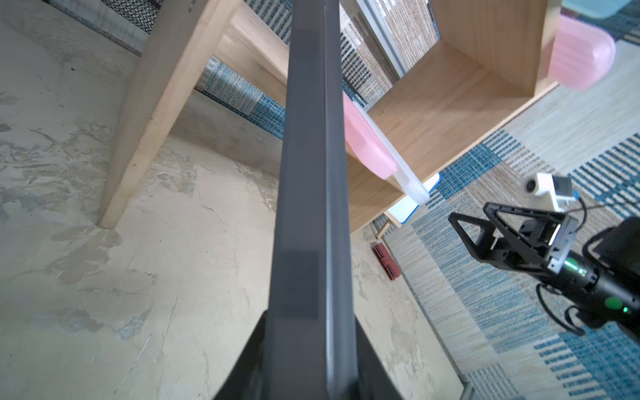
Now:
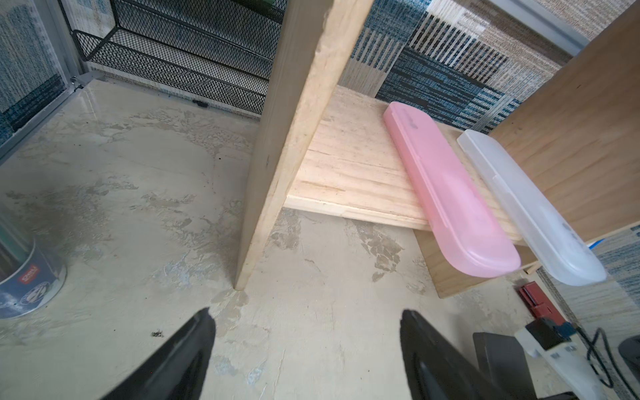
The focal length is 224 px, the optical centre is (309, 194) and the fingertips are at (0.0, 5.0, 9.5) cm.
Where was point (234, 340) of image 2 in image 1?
[96, 288]
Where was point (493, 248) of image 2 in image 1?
[385, 152]
